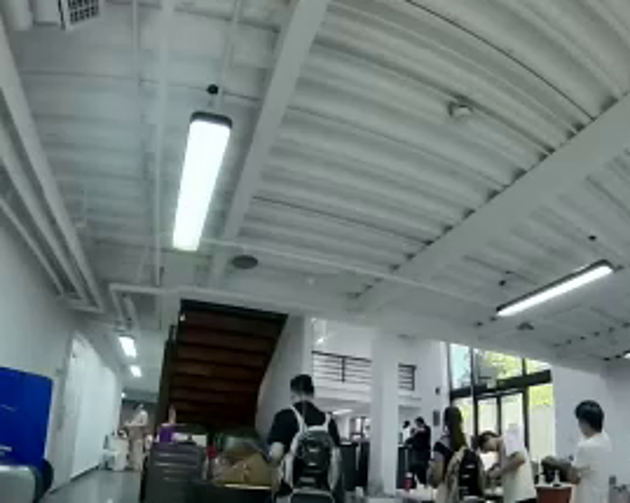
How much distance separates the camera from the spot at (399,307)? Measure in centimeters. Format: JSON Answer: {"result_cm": 422}
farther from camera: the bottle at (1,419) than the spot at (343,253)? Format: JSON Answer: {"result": false}
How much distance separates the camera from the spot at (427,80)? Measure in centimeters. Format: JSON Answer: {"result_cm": 179}
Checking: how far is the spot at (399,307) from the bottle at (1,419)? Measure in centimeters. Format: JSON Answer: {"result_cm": 429}
